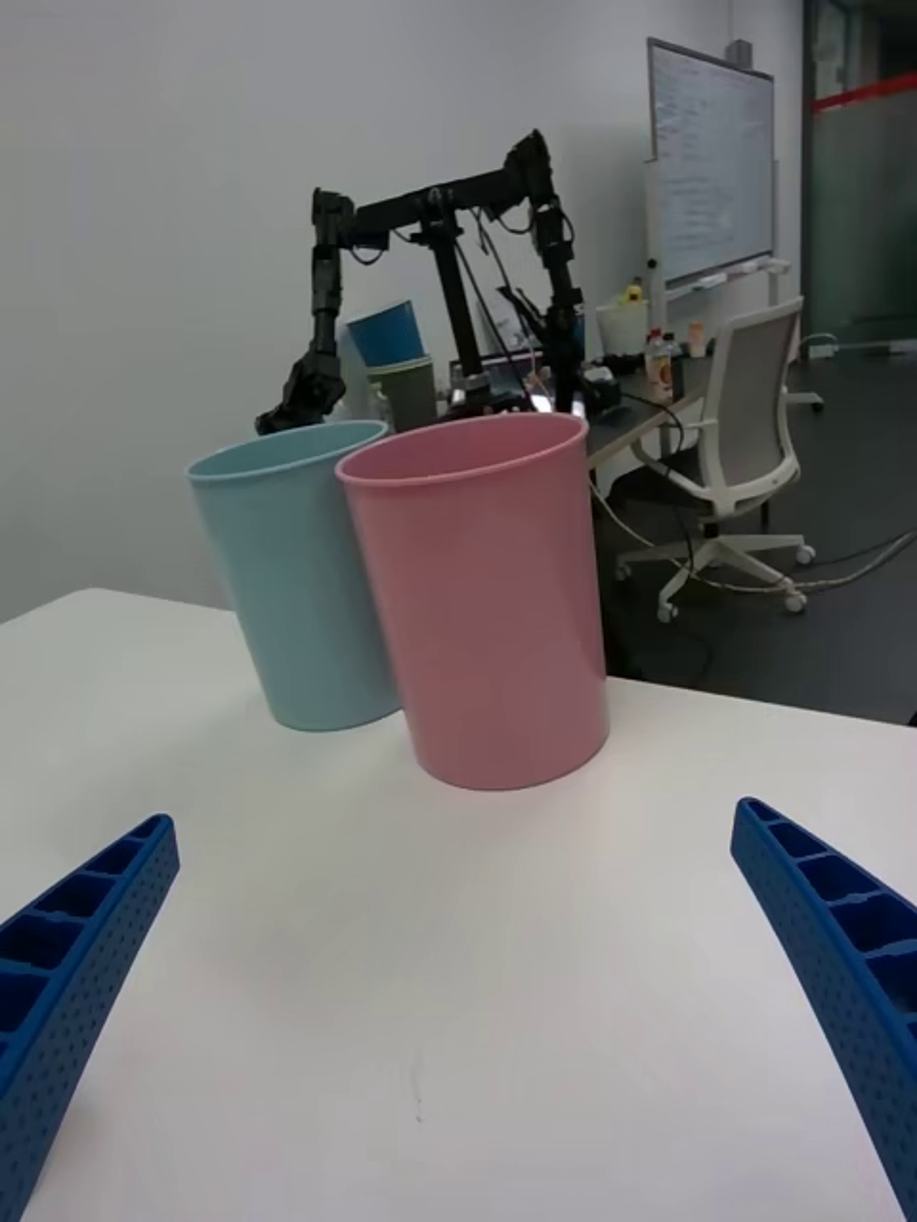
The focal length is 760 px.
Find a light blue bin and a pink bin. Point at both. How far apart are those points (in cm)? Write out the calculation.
Light blue bin: at (297, 573), depth ≈ 55.9 cm
Pink bin: at (486, 604), depth ≈ 44.4 cm
Offset across the image ≈ 13.7 cm
Depth offset = 55.9 - 44.4 = 11.5 cm
Straight-line distance = sqrt(offset across the image^2 + depth offset^2) = sqrt(13.7^2 + 11.5^2) = 17.9 cm
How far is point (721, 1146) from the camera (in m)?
0.284
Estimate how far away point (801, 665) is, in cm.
215.6
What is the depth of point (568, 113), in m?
2.981
